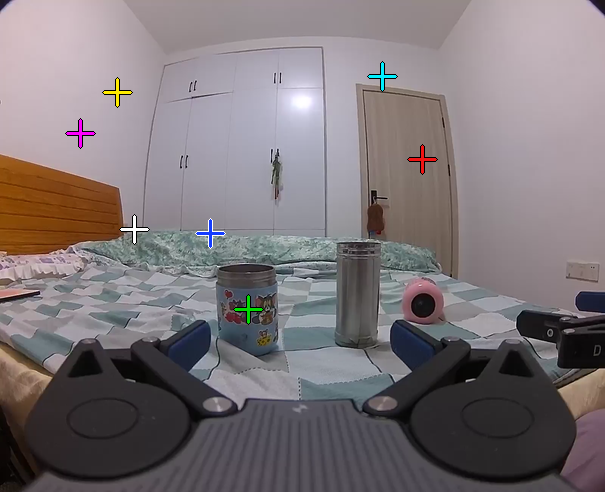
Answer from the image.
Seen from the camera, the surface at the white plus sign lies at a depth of 2.29 m.
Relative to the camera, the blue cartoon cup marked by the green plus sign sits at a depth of 0.34 m.
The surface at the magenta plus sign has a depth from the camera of 1.44 m.
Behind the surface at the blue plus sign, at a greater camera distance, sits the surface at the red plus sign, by 0.92 m.
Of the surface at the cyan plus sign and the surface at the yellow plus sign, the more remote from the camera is the surface at the cyan plus sign.
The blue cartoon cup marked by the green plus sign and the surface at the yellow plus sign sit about 2.54 m from each other.
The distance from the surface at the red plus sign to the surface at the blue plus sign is 1.99 m.
